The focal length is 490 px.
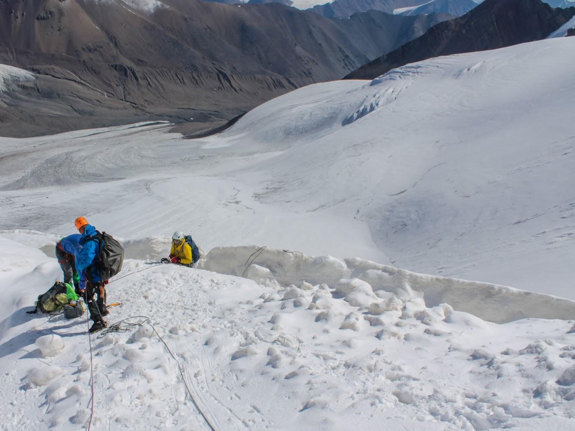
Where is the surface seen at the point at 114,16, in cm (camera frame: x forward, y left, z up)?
(7032, 2486, 2870)

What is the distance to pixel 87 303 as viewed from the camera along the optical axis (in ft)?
14.2

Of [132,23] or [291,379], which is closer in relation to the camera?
[291,379]

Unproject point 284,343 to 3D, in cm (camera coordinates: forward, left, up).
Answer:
(391, 2, -102)

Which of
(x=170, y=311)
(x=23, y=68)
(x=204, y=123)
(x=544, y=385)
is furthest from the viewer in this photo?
(x=23, y=68)

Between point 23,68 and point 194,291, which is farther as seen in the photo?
point 23,68

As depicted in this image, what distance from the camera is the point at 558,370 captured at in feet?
10.6

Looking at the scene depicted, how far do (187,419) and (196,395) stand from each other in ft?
0.88

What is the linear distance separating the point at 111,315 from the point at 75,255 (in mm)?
797

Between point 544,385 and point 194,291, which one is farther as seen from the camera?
point 194,291

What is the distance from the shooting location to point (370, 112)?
19.0 metres

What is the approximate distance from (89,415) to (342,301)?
2482mm

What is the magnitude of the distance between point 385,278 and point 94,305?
3.03 m

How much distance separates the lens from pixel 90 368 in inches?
143

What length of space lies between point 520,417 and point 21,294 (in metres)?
4.70

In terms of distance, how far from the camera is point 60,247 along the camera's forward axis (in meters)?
4.62

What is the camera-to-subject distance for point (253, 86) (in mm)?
70164

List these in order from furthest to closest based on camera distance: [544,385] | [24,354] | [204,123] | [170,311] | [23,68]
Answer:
[23,68]
[204,123]
[170,311]
[24,354]
[544,385]

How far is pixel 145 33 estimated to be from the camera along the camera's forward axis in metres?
71.1

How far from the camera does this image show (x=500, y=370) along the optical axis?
11.0 ft

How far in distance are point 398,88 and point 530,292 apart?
16.1 metres

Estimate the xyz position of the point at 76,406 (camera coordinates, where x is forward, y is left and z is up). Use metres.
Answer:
(3.21, 1.40, -1.27)

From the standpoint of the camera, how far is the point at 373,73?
5024cm
